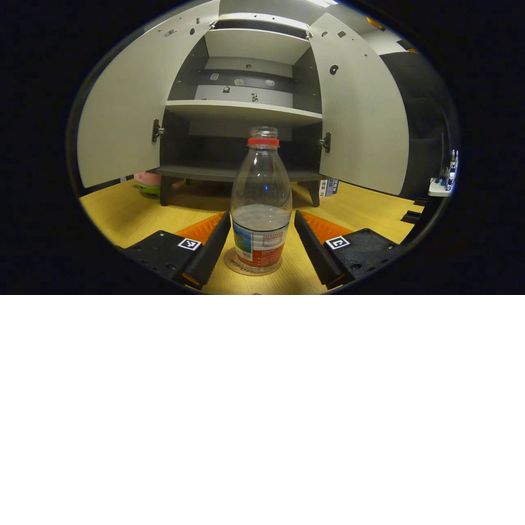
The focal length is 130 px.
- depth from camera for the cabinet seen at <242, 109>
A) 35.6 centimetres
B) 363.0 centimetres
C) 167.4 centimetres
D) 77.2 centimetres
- A) 35.6 centimetres
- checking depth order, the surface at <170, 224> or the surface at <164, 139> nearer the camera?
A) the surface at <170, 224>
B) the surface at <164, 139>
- A) the surface at <170, 224>
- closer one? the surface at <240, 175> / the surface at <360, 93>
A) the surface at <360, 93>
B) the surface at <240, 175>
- B) the surface at <240, 175>
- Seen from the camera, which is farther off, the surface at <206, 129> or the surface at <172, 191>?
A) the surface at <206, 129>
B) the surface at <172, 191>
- A) the surface at <206, 129>
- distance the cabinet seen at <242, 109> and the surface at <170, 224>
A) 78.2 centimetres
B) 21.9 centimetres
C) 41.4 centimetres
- C) 41.4 centimetres
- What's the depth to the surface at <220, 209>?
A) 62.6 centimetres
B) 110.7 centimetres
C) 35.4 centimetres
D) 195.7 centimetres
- C) 35.4 centimetres
